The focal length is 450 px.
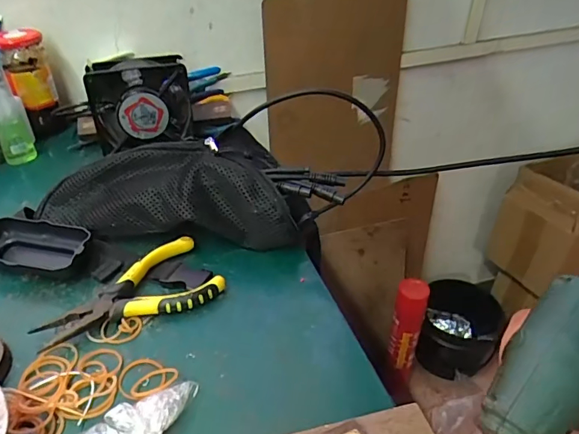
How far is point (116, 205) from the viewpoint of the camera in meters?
0.419

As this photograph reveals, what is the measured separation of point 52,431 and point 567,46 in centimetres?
98.1

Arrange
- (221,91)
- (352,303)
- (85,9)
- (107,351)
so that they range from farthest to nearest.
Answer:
1. (352,303)
2. (221,91)
3. (85,9)
4. (107,351)

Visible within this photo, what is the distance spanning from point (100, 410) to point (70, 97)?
0.518m

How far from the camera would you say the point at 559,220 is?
3.134 feet

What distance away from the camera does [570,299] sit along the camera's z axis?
0.221 meters

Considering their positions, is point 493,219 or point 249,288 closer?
point 249,288

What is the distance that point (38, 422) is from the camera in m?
0.290

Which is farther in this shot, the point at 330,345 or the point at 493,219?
the point at 493,219

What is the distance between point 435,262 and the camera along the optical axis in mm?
1214

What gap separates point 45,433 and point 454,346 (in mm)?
980

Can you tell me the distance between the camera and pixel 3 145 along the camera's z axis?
545mm

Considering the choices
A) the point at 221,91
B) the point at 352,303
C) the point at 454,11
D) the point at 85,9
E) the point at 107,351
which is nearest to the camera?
the point at 107,351

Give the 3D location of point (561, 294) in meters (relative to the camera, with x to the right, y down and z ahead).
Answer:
(0.129, 0.037, 0.224)

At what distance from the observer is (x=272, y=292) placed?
1.302 ft

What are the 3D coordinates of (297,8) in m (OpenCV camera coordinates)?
(0.012, -0.329, 0.716)

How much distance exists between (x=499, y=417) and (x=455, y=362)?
104.7cm

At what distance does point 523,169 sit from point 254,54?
63.3 centimetres

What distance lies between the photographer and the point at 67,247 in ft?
1.378

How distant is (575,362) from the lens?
21.0cm

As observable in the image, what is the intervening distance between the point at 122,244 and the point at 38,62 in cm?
32.1

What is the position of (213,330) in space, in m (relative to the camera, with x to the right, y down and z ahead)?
(-0.062, 0.091, 0.359)
